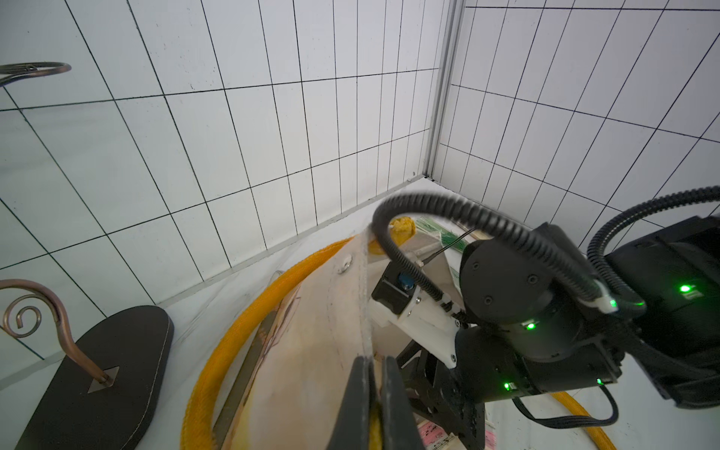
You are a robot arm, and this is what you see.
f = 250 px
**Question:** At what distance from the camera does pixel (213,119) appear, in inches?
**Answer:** 15.3 inches

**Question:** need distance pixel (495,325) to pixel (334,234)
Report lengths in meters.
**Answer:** 0.469 meters

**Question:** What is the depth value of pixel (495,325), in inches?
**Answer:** 5.9 inches

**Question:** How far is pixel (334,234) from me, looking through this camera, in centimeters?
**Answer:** 58.9 centimeters

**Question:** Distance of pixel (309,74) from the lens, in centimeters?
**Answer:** 46.5 centimeters

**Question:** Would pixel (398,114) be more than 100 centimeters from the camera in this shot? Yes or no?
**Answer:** no

